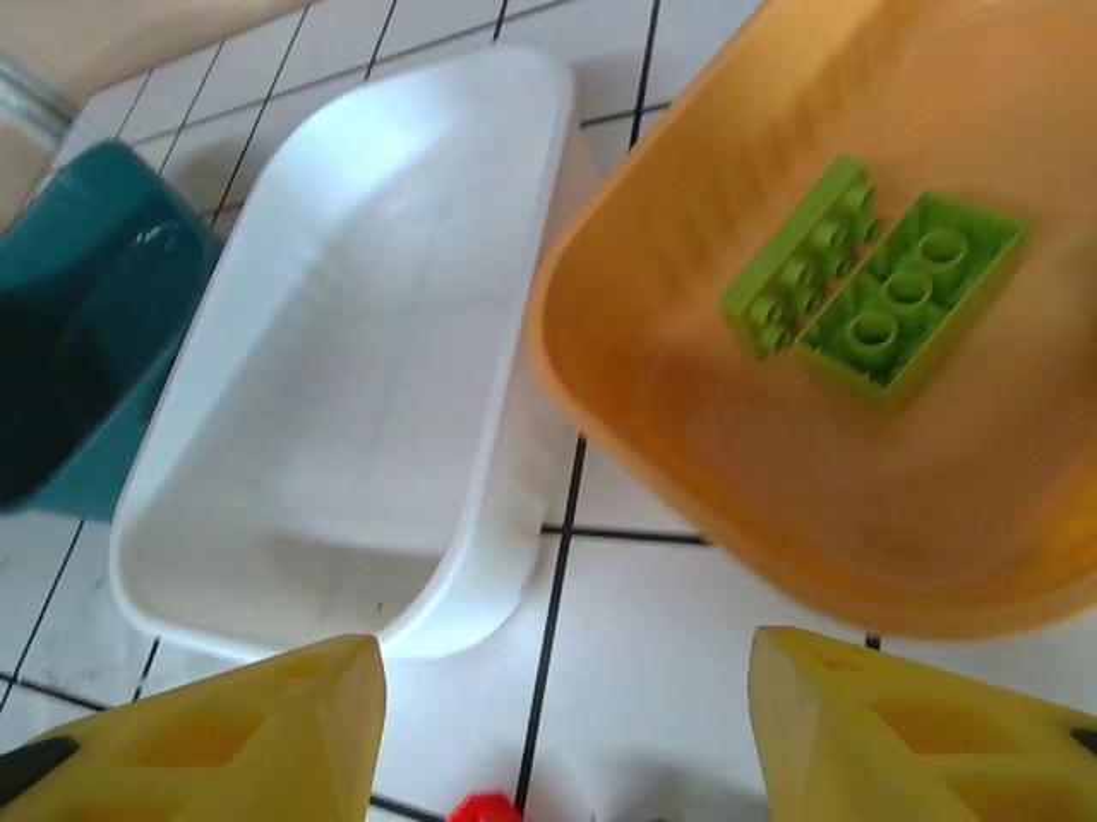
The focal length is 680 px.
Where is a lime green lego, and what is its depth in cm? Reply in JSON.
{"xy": [909, 303], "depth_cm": 20.3}
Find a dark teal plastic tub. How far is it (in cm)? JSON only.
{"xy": [108, 261], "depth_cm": 45.8}
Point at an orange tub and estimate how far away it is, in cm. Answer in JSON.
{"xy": [938, 521], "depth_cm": 18.9}
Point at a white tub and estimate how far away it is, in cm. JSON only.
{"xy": [348, 466], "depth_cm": 29.8}
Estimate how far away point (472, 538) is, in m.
0.182
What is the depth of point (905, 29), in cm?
24.9
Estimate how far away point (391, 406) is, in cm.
30.2
